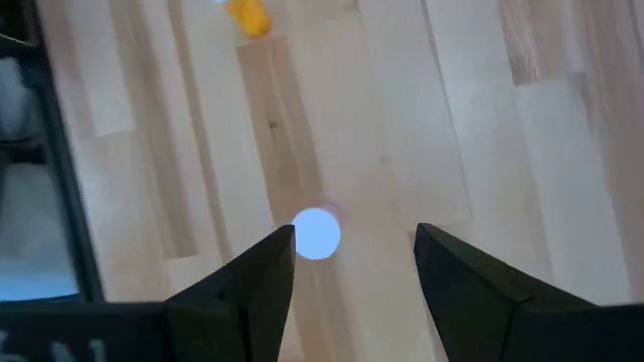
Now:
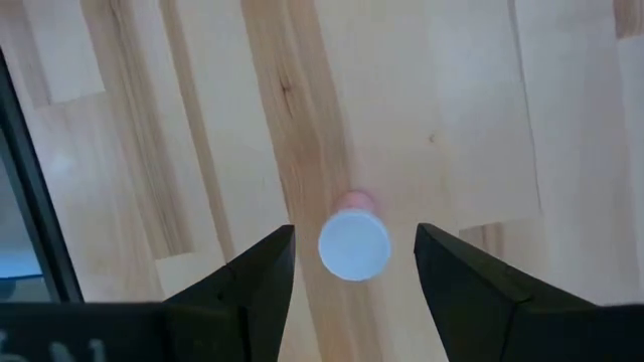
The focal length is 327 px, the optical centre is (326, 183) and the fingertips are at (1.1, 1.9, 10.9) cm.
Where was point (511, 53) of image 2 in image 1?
[439, 96]
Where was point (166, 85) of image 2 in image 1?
[182, 125]
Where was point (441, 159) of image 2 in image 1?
[390, 175]
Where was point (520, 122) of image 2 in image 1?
[449, 146]
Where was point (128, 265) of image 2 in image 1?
[144, 266]
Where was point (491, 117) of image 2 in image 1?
[426, 143]
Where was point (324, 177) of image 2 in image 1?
[301, 191]
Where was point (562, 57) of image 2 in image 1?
[478, 99]
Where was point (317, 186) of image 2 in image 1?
[296, 198]
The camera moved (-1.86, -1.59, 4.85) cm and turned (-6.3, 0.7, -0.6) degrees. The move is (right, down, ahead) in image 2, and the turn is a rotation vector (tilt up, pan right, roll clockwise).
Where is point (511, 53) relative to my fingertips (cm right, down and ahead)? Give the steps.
In image 1: (439, 96)
Lens distortion: small
Without the rotation = (439, 96) rotated by (6.3, -0.7, 0.6) degrees = (440, 58)
Shift in x = 440 - 511 = -71 px
Pixels from centre = 440 - 326 = 114 px
Depth = (focal length * move right - pixels from centre * move ahead) / shift = (327 * (-1.86) - 114 * 4.85) / (-71) = (-608.22 - 552.9) / (-71) = -1161.12 / (-71) = 16.4 cm
Right of the camera = (x - centre x) * depth / focal length = (511 - 326) * 16.4 / 327 = 9.3 cm
Down from the camera = (y - centre y) * depth / focal length = (53 - 183) * 16.4 / 327 = -6.5 cm
Offset = (right, down, depth) - fingertips = (9.3, -6.5, 16.4) - (1.1, 1.9, 10.9) = (8.2, -8.4, 5.5) cm
Would the fingertips close on that exact spot? no
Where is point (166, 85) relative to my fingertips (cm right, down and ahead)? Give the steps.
In image 1: (182, 125)
Lens distortion: small
Without the rotation = (182, 125) rotated by (6.3, -0.7, 0.6) degrees = (174, 85)
Shift in x = 174 - 166 = 8 px, too small to triangulate
Depth by eye: about 17.6 cm
Right of the camera = (x - centre x) * depth / focal length = (166 - 326) * 17.6 / 327 = -8.6 cm
Down from the camera = (y - centre y) * depth / focal length = (85 - 183) * 17.6 / 327 = -5.3 cm
Offset = (right, down, depth) - fingertips = (-8.6, -5.3, 17.6) - (1.1, 1.9, 10.9) = (-9.7, -7.2, 6.7) cm
Would the fingertips close on that exact spot? no
